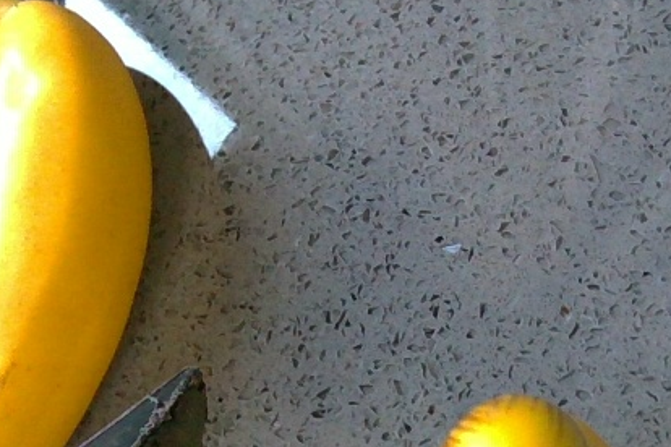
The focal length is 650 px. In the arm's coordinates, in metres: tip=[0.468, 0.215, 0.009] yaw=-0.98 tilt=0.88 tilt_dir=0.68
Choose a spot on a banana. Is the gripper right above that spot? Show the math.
Banana: pixel (15, 324)
Where the gripper would land: (477, 422)
Offset right in the picture ≈ -0.096 m
Offset up in the picture ≈ 0.016 m
Picture right, in the arm's axes = (cos(yaw), sin(yaw)) = (cos(-0.98), sin(-0.98)) = (0.557, -0.830)
Picture up, in the arm's axes = (-sin(yaw), cos(yaw)) = (0.830, 0.557)
Move = offset right × picture right + offset up × picture up = -0.096 × (0.557, -0.830) + 0.016 × (0.830, 0.557) = (-0.040, 0.089) m
Goal = tip + move = (0.468, 0.215) + (-0.040, 0.089) = (0.428, 0.304) m
Distance to move = √((-0.040)² + 0.089²) = 0.098 m
Lined up (within 0.02 m)? 0.098 ≥ 0.02, so no
